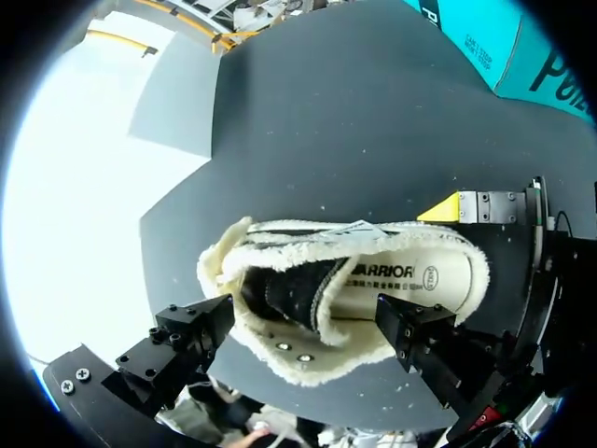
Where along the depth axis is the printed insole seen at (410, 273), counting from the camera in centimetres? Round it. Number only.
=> 13
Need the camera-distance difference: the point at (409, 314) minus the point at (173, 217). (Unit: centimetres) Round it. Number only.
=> -25
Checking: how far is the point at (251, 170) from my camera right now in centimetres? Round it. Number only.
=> 23
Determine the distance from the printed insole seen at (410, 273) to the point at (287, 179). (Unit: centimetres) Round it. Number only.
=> 15
